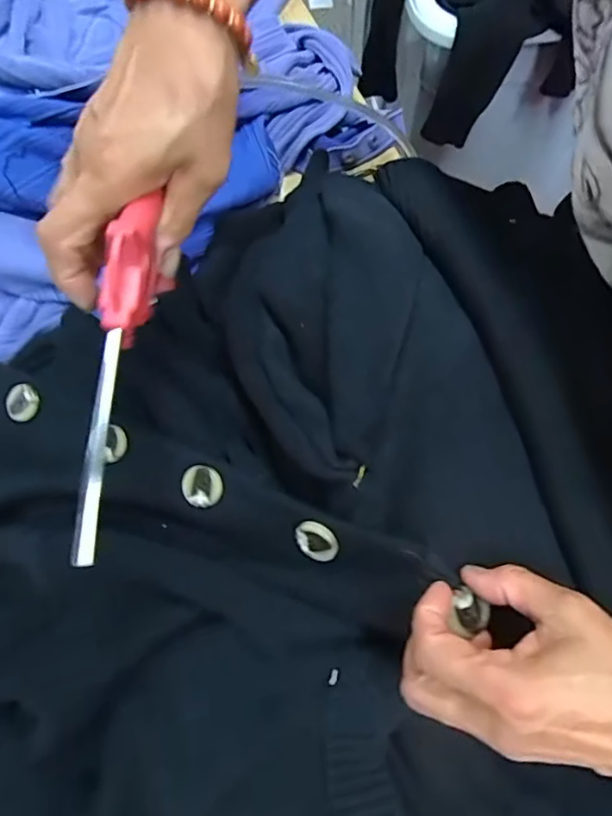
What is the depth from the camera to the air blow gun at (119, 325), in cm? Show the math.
Opposite edges: (131, 203), (93, 564)
True span parallel to the image plane ≈ 16.3 cm
Apparent span = √((131 − 93)² + (564 − 203)²) = 363 px
Focal length ≈ 540 px
Distance = focal length × true span / apparent span = 540 × 16.3 / 363 = 24.2 cm
